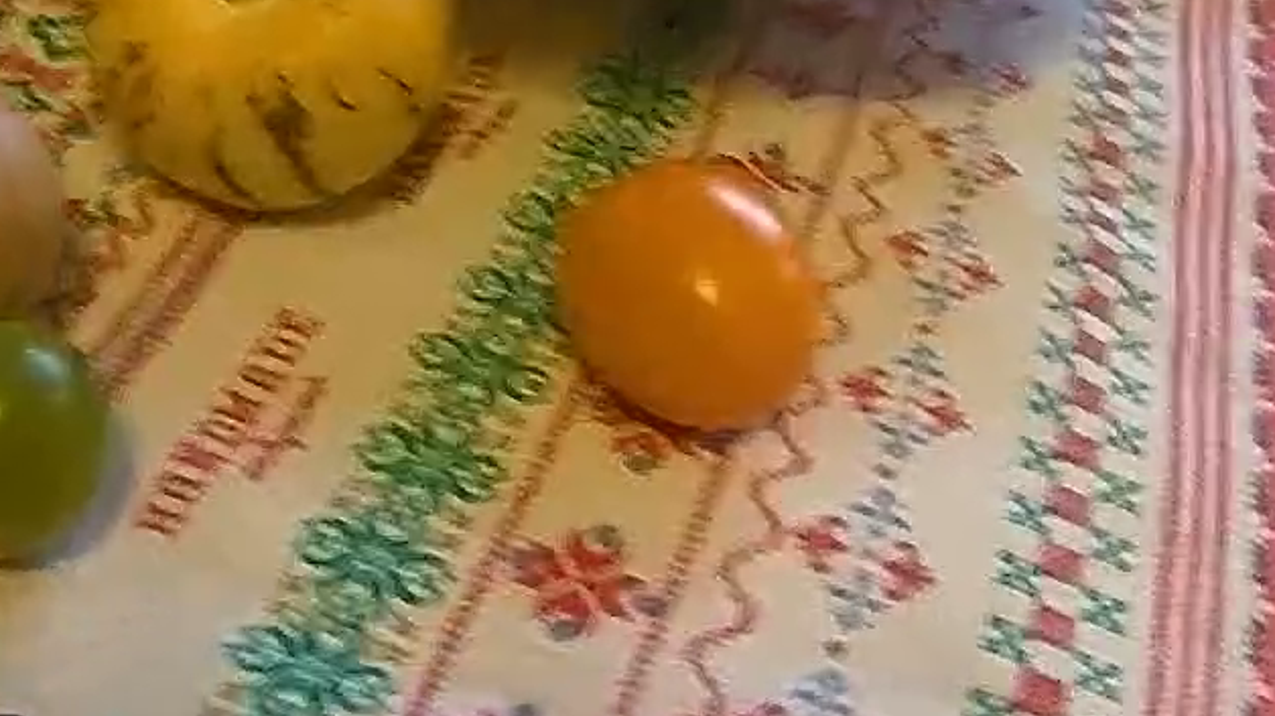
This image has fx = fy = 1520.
Which object, the striped yellow melon or the orange tomato at 683,284, has the smaller real-world dimensions? orange tomato
Please say whether the striped yellow melon appears left or right of the orange tomato at 683,284 in the photo. left
Judging by the image, which way, down or up, should the orange tomato at 683,284 go to reach the striped yellow melon? up
